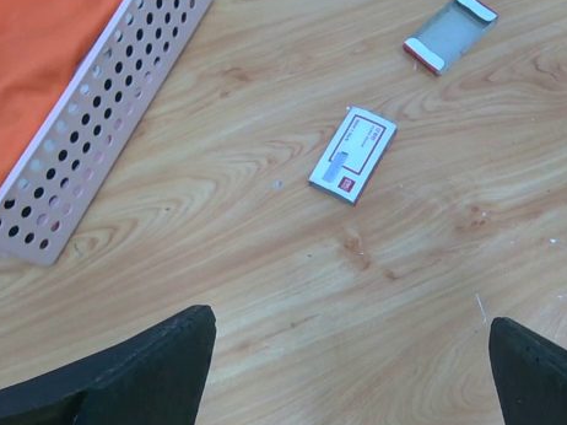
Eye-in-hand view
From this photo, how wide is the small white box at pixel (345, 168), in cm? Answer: about 3.7 cm
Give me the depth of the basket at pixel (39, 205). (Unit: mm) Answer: about 323 mm
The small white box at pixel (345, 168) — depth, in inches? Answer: about 13.8 in
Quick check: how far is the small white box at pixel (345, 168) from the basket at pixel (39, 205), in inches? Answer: about 8.3 in
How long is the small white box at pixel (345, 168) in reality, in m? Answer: about 0.070 m
